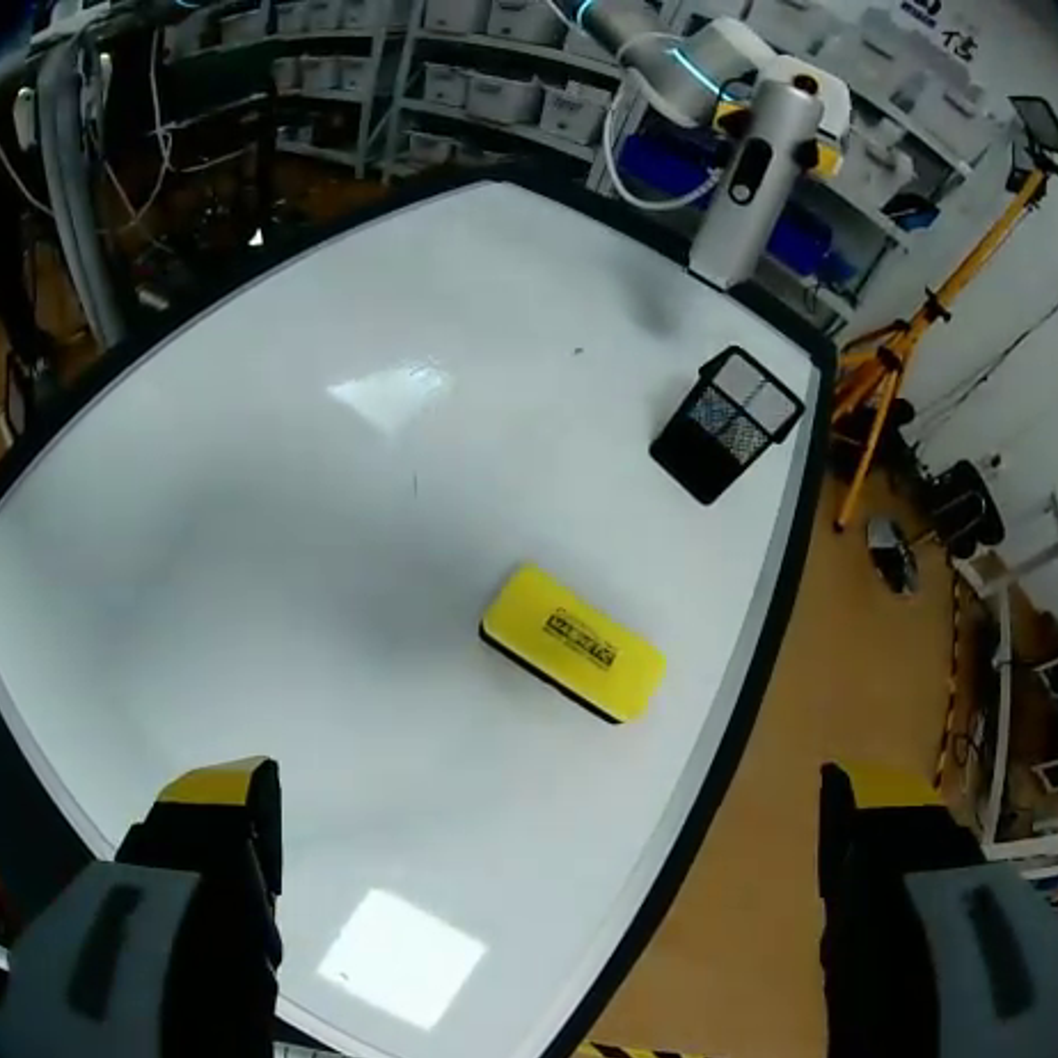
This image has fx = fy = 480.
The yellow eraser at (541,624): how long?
Approx. 10.8cm.
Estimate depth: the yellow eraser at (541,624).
Approx. 27.9cm.
